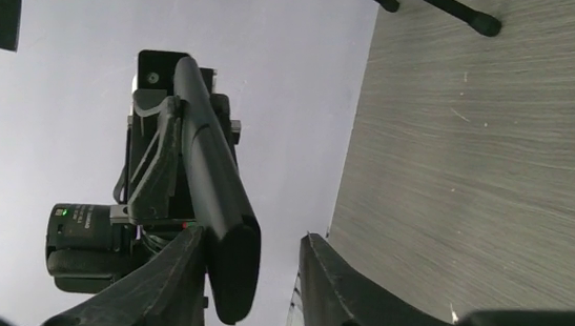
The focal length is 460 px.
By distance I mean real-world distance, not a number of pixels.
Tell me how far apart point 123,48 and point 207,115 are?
560mm

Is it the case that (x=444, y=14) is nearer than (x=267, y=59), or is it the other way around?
(x=444, y=14)

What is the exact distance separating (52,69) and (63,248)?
0.42 meters

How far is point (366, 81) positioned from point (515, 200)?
0.36 metres

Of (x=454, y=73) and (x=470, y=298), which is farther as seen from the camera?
(x=454, y=73)

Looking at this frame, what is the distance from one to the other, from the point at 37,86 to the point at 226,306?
645 mm

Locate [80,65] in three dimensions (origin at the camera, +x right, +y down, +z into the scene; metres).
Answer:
(-0.310, -0.145, 0.670)

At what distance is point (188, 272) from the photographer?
110 mm

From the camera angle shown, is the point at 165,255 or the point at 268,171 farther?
the point at 268,171

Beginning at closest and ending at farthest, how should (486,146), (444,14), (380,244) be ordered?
(486,146), (444,14), (380,244)

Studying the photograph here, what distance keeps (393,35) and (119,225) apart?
1.570 ft

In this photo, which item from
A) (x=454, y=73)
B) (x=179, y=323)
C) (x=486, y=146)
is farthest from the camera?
(x=454, y=73)

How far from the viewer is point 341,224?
2.340 feet

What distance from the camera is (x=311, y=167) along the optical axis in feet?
2.63

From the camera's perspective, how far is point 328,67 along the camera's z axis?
0.78m

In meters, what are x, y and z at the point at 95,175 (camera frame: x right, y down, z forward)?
(-0.304, 0.019, 0.701)

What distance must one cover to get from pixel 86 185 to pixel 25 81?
17.6cm

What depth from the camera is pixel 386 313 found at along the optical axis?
79 millimetres

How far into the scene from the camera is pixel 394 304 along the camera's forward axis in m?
0.09

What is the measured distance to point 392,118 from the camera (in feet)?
2.04

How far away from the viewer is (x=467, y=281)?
436 millimetres

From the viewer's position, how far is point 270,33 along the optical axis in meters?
0.74

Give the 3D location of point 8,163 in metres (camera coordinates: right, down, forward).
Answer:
(-0.423, 0.000, 0.665)
